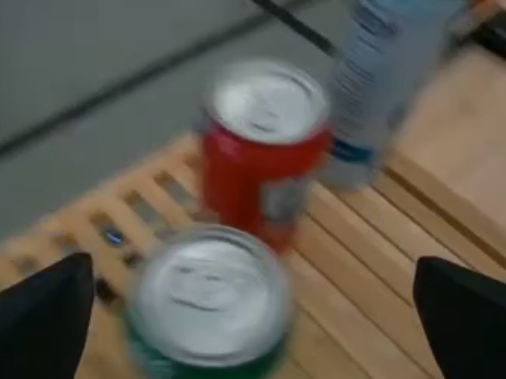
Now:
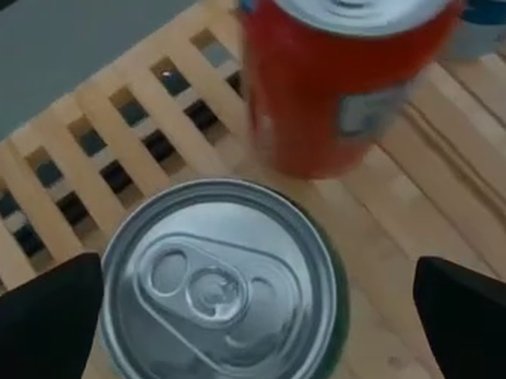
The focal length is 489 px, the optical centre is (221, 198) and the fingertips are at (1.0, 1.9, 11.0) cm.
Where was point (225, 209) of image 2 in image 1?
[214, 245]
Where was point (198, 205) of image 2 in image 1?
[198, 242]
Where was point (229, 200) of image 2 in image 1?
[217, 240]
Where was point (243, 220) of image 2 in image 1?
[226, 251]
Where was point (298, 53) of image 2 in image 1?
[236, 156]
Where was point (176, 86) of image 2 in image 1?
[145, 212]
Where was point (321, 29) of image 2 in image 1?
[250, 139]
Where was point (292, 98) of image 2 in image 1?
[231, 187]
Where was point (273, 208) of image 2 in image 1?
[244, 243]
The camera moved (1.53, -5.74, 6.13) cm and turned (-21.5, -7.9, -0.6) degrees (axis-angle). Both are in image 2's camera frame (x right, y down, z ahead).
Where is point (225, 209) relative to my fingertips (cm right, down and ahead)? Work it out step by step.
Same point in image 1: (214, 245)
Lens distortion: small
Without the rotation = (214, 245) rotated by (21.5, 7.9, 0.6) degrees = (284, 57)
Shift in y = 57 - 209 = -152 px
Pixels from centre = 57 - 198 = -141 px
Depth = (focal length × move down - pixels from centre × move ahead) / shift = (489 × (-5.74) - (-141) × 6.13) / (-152) = (-2806.86 - (-864.33)) / (-152) = -1942.53 / (-152) = 12.8 cm
Right of the camera = (x - centre x) × depth / focal length = (225 - 221) × 12.8 / 489 = 0.1 cm
Down from the camera = (y - centre y) × depth / focal length = (209 - 198) × 12.8 / 489 = 0.3 cm
Offset = (right, down, depth) - fingertips = (0.1, 0.3, 12.8) - (1.0, 1.9, 11.0) = (-0.9, -1.6, 1.8) cm
Between the fingers? no
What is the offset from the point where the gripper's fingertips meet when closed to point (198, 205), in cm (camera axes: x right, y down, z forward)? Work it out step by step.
Same point in image 1: (198, 242)
Lens distortion: small
Without the rotation = (198, 242) rotated by (21.5, 7.9, 0.6) degrees = (267, 54)
Shift in y = 54 - 205 = -151 px
Pixels from centre = 54 - 198 = -144 px
Depth = (focal length × move down - pixels from centre × move ahead) / shift = (489 × (-5.74) - (-144) × 6.13) / (-151) = (-2806.86 - (-882.72)) / (-151) = -1924.14 / (-151) = 12.7 cm
Right of the camera = (x - centre x) × depth / focal length = (198 - 221) × 12.7 / 489 = -0.6 cm
Down from the camera = (y - centre y) × depth / focal length = (205 - 198) × 12.7 / 489 = 0.2 cm
Offset = (right, down, depth) - fingertips = (-0.6, 0.2, 12.7) - (1.0, 1.9, 11.0) = (-1.6, -1.7, 1.7) cm
Between the fingers? no
